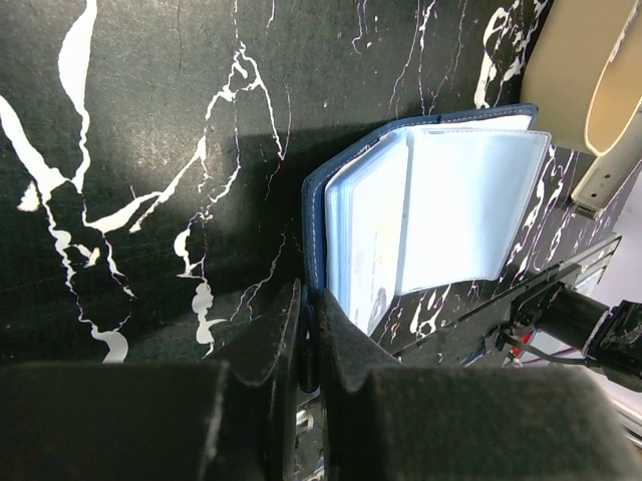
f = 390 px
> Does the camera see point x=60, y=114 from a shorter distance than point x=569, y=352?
Yes.
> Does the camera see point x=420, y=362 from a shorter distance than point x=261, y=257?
No.
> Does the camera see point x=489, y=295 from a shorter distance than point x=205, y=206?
No.
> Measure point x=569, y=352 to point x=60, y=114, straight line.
546 mm.
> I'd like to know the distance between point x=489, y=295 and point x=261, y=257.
272 mm.
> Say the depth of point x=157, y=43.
104 mm.
